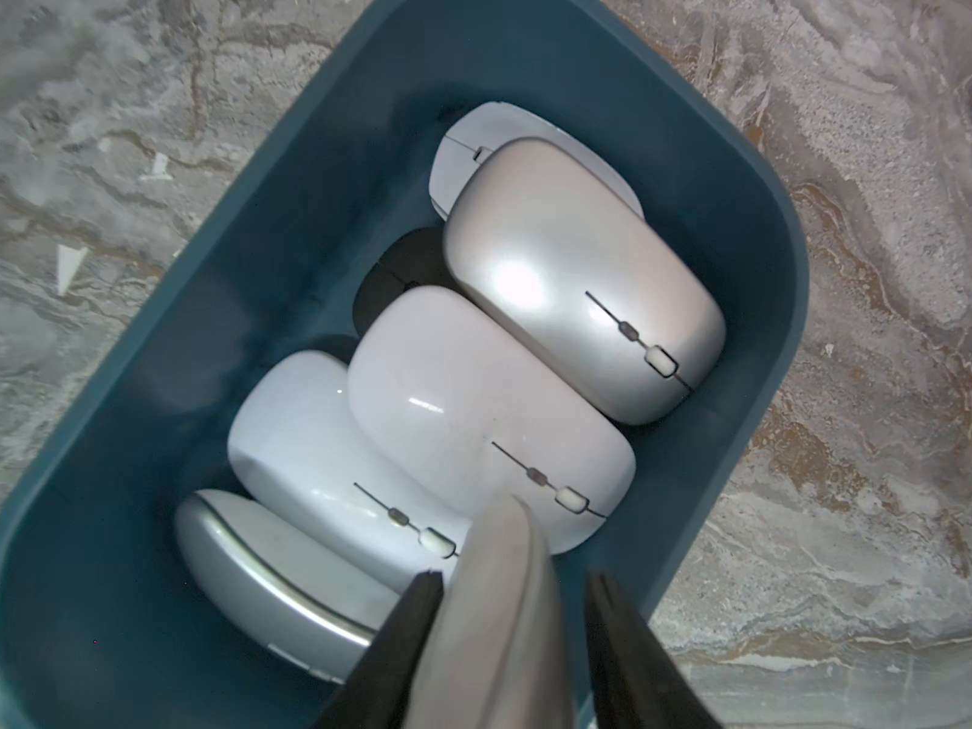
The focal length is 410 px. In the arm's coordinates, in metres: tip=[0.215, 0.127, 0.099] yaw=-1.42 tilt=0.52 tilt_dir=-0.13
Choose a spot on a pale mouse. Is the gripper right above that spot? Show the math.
Pale mouse: at (500, 632)
Spot straight below the gripper: (520, 591)
Offset right in the picture ≈ -0.007 m
Offset up in the picture ≈ 0.002 m
Picture right, in the arm's axes = (cos(yaw), sin(yaw)) = (cos(-1.42), sin(-1.42)) = (0.150, -0.989)
Picture up, in the arm's axes = (-sin(yaw), cos(yaw)) = (0.989, 0.150)
Move = offset right × picture right + offset up × picture up = -0.007 × (0.150, -0.989) + 0.002 × (0.989, 0.150) = (0.001, 0.007) m
New position = tip + move = (0.215, 0.127) + (0.001, 0.007) = (0.216, 0.134) m
Length of the move = √(0.001² + 0.007²) = 0.007 m
Lined up (within 0.02 m)? 0.007 < 0.02, so yes
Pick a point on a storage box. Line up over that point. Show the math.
Storage box: at (773, 266)
Spot straight below the gripper: (520, 591)
Offset right in the picture ≈ 0.097 m
Offset up in the picture ≈ 0.084 m
Picture right, in the arm's axes = (cos(yaw), sin(yaw)) = (cos(-1.42), sin(-1.42)) = (0.150, -0.989)
Picture up, in the arm's axes = (-sin(yaw), cos(yaw)) = (0.989, 0.150)
Move = offset right × picture right + offset up × picture up = 0.097 × (0.150, -0.989) + 0.084 × (0.989, 0.150) = (0.098, -0.083) m
New position = tip + move = (0.215, 0.127) + (0.098, -0.083) = (0.313, 0.044) m
Length of the move = √(0.098² + (-0.083)²) = 0.128 m
Lined up already (within 0.02 m)? 0.128 ≥ 0.02, so no
